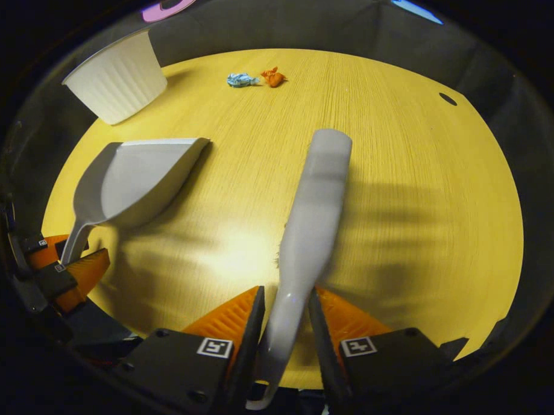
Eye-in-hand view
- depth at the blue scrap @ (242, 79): 0.262 metres
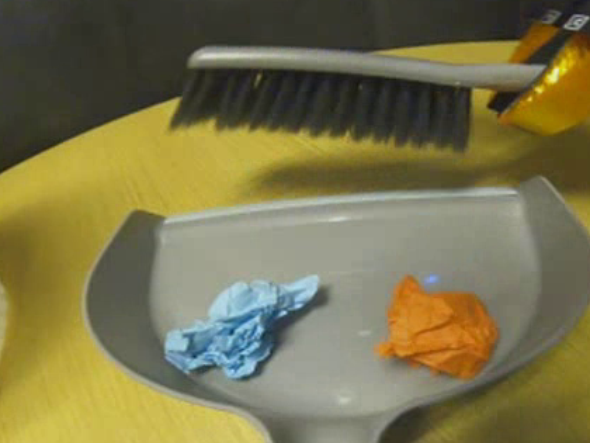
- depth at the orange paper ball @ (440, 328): 0.164 metres
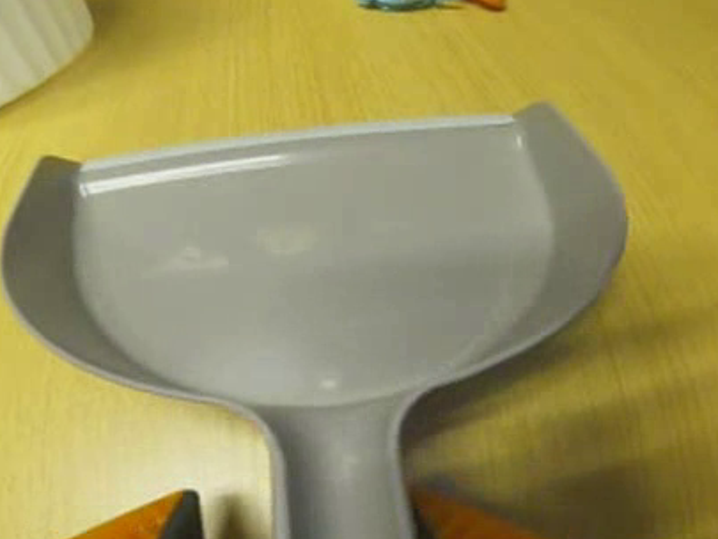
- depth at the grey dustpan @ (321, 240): 0.209 metres
